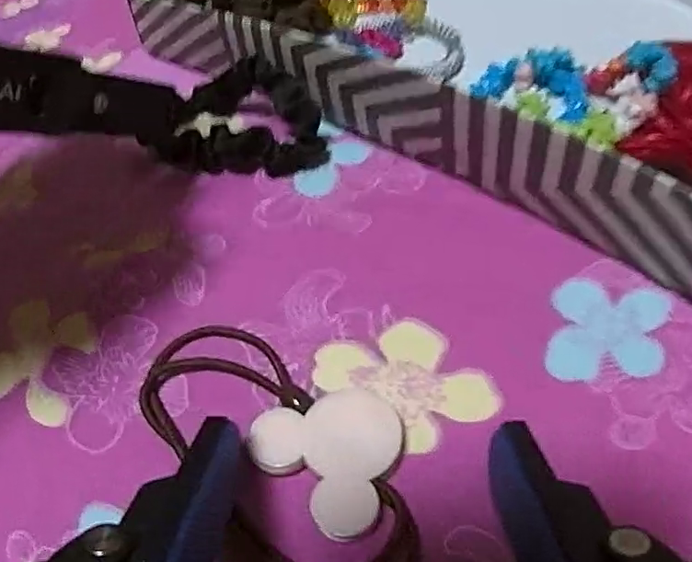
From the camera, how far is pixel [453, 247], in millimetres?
164 mm from the camera.
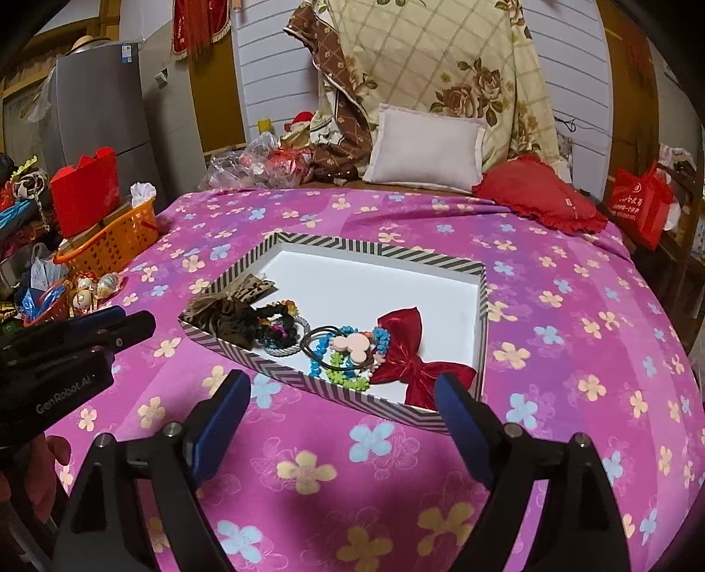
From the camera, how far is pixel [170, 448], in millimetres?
60 mm from the camera.
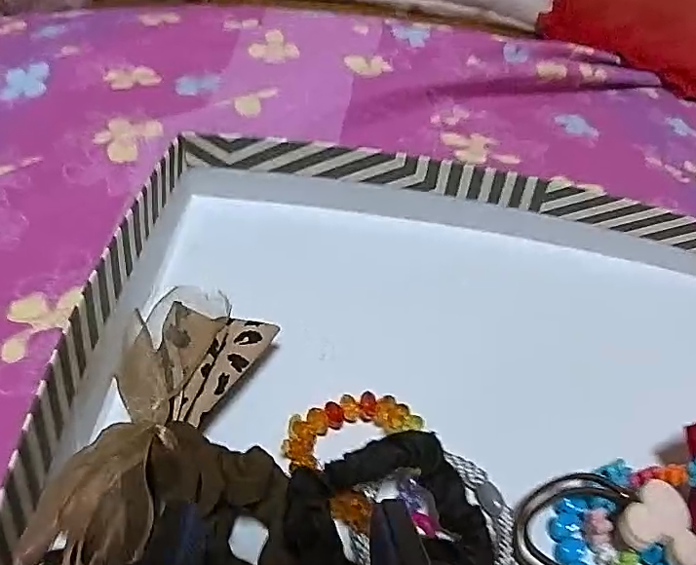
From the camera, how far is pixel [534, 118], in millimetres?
432 mm from the camera.
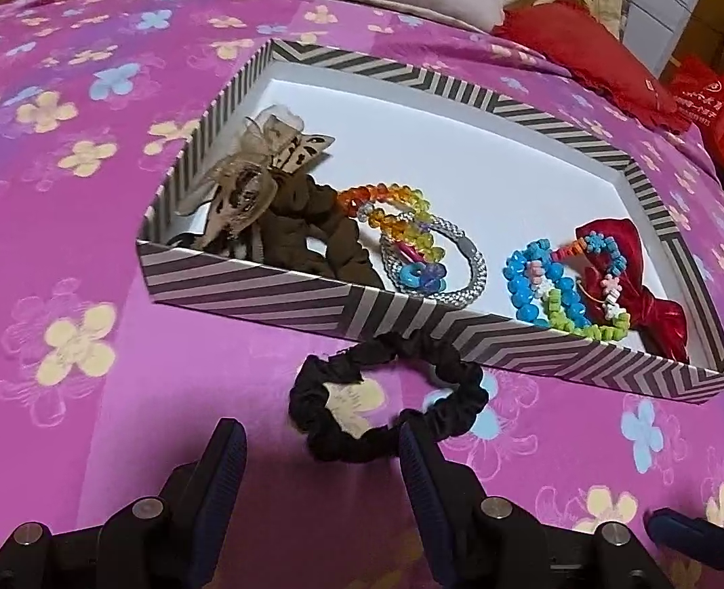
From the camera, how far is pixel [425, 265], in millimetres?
174 mm from the camera.
